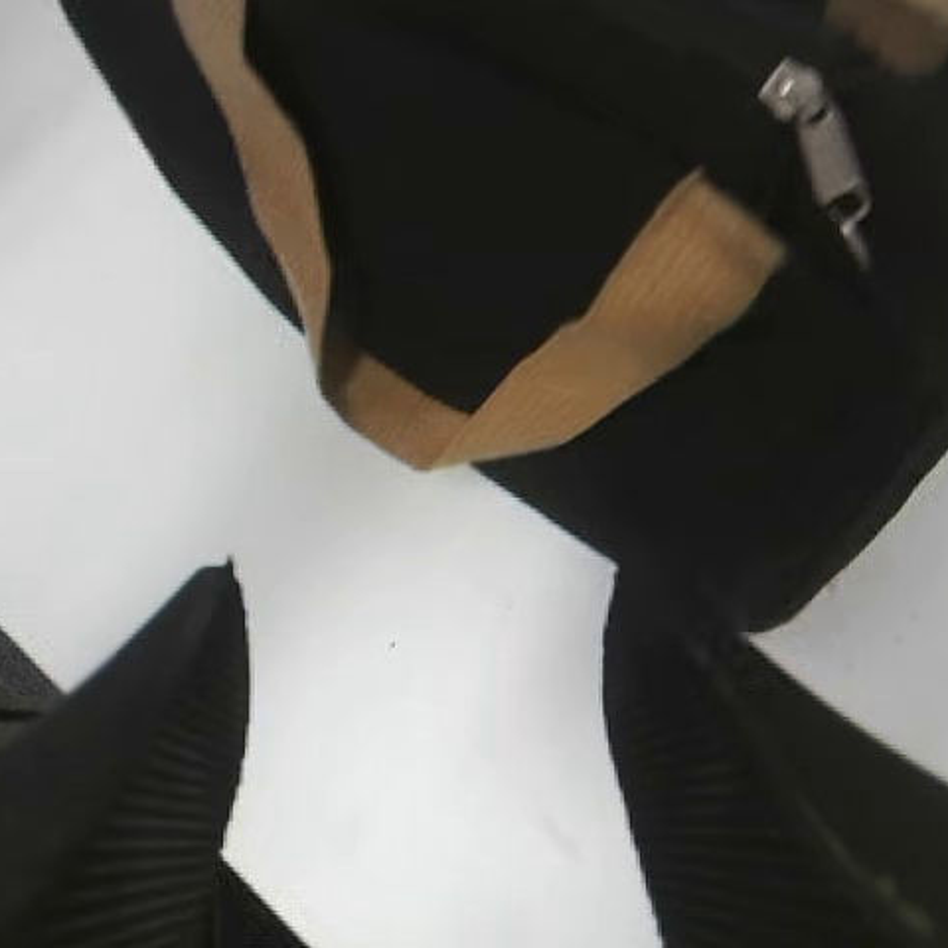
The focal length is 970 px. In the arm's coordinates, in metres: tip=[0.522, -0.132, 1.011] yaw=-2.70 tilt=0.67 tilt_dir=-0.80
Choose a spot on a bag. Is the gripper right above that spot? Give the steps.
Bag: pixel (591, 119)
Going straight down, the gripper lands at: (584, 637)
Gap right in the image ≈ 0.020 m
Gap up in the image ≈ 0.099 m
Image right, in the arm's axes = (cos(yaw), sin(yaw)) = (cos(-2.70), sin(-2.70)) = (-0.904, -0.427)
Image up, in the arm's axes = (-sin(yaw), cos(yaw)) = (0.427, -0.904)
Move = gap right * image right + gap up * image up = 0.020 * (-0.904, -0.427) + 0.099 * (0.427, -0.904) = (0.024, -0.098) m
Target = tip + move = (0.522, -0.132) + (0.024, -0.098) = (0.546, -0.230) m
Length of the move = sqrt(0.024^2 + (-0.098)^2) = 0.101 m
Lined up (within 0.02 m)? 0.101 >= 0.02, so no
